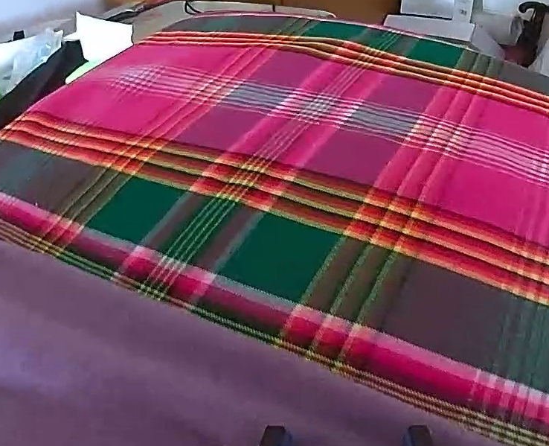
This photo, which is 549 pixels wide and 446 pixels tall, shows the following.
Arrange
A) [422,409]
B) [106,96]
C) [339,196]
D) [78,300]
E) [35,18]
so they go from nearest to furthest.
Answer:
[422,409] → [78,300] → [339,196] → [106,96] → [35,18]

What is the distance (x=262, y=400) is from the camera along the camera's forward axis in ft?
0.412

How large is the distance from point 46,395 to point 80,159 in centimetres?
14.7

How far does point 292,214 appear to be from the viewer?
0.189m

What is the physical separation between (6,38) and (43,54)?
0.685 m

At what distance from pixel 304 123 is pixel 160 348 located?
0.469 ft

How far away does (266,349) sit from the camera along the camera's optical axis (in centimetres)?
13.7

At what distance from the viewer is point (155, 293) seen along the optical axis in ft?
0.556

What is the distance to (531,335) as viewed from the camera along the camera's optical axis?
135 millimetres

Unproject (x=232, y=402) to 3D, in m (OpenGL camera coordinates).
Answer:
(-0.013, -0.052, -0.126)

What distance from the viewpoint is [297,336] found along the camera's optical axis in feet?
0.485

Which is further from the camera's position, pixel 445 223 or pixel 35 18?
pixel 35 18

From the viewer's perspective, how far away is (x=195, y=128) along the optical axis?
0.815 ft

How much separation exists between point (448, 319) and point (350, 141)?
10.8cm

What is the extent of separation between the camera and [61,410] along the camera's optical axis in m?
0.134

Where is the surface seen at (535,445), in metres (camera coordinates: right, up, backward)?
(0.078, -0.065, -0.108)

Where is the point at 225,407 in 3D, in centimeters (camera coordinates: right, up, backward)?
(-1.6, -5.3, -12.5)

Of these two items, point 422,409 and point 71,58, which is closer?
point 422,409

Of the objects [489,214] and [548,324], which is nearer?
[548,324]

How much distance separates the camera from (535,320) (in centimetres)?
13.9

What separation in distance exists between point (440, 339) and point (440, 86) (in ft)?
0.580

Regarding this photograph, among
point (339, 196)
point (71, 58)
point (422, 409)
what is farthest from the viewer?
point (71, 58)

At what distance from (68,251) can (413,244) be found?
0.150 m
